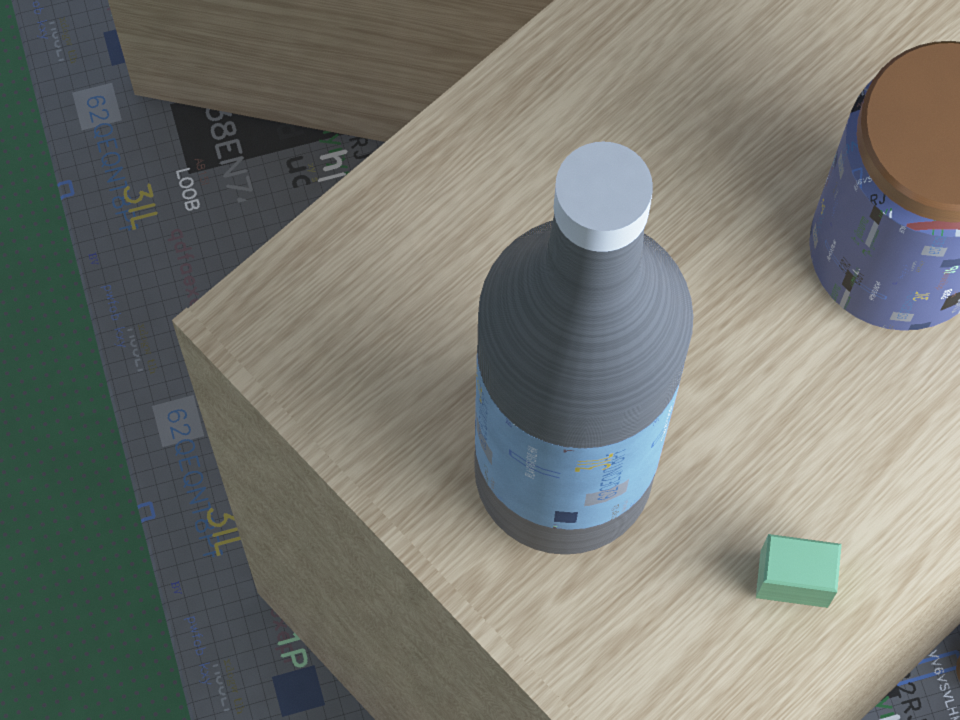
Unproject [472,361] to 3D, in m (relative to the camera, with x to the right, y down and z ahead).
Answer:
(-0.003, 0.001, 1.062)

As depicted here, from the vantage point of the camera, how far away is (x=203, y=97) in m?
1.618

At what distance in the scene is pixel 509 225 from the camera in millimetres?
1083

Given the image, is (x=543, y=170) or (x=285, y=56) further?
(x=285, y=56)

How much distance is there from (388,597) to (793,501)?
19.9 centimetres

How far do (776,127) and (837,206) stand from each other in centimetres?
10.3

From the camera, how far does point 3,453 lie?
2195mm

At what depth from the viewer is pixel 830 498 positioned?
1.043 meters

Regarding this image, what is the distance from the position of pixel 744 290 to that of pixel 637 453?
0.571ft

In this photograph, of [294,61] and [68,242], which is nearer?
[294,61]

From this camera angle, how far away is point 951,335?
42.05 inches

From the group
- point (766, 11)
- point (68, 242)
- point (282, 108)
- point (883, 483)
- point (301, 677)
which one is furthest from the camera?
point (68, 242)

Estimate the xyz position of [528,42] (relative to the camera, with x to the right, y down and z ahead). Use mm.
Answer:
(22, -143, 1113)

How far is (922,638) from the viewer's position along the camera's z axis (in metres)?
1.258

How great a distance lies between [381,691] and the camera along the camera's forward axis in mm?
1384

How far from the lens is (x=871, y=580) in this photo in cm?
103.2

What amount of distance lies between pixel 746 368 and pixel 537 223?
4.40 inches

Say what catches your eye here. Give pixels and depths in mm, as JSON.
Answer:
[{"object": "block", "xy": [798, 570], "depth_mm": 1003}]
